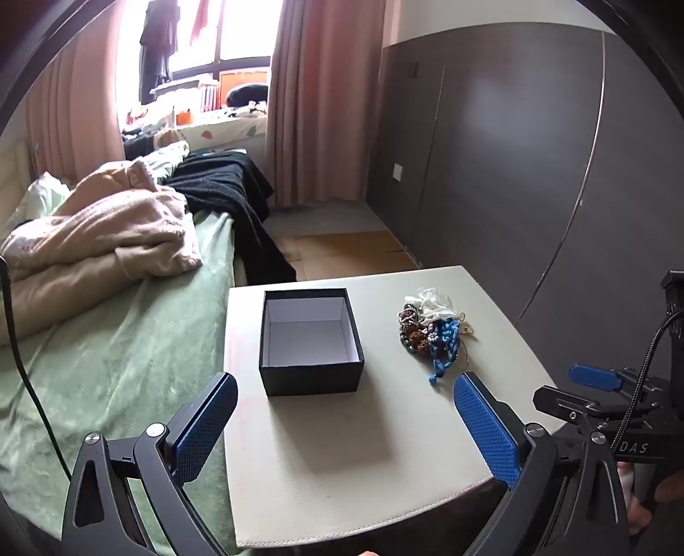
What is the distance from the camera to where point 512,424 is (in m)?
0.066

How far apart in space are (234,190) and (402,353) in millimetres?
692

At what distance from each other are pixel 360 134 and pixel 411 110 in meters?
0.416

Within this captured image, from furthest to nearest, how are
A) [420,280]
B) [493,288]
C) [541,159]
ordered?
[493,288]
[541,159]
[420,280]

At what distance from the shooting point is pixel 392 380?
0.297 m

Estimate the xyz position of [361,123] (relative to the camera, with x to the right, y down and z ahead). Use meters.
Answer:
(0.102, -1.040, 1.326)

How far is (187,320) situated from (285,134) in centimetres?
133.8

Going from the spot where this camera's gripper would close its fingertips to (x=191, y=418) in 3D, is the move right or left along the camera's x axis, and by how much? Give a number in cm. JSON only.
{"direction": "left", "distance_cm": 5.1}

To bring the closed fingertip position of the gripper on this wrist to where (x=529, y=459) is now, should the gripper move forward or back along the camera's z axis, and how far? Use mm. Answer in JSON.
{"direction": "back", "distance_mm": 81}

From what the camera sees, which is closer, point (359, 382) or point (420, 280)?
point (359, 382)

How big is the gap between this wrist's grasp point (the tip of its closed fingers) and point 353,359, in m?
0.148

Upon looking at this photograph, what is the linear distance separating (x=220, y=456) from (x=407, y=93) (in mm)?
1526

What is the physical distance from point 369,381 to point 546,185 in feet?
2.301

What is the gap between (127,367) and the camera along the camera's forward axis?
0.834ft

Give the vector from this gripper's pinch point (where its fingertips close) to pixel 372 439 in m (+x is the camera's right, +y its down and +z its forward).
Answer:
(0.029, 0.109, 0.109)

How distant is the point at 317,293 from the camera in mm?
323

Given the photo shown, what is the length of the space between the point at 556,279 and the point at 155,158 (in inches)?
62.57

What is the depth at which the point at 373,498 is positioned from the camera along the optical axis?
0.622 feet

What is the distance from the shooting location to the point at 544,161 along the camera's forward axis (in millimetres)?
496

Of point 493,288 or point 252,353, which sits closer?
point 252,353

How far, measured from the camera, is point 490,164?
699mm

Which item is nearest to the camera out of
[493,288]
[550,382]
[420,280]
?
[550,382]

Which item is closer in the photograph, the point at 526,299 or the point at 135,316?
the point at 135,316

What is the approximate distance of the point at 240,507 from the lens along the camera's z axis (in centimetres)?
16.8

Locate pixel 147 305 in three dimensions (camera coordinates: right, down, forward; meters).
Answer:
(-0.320, 0.013, 0.341)

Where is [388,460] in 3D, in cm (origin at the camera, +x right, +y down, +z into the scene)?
(4.4, 16.1, 22.1)

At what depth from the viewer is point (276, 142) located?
1.294 m
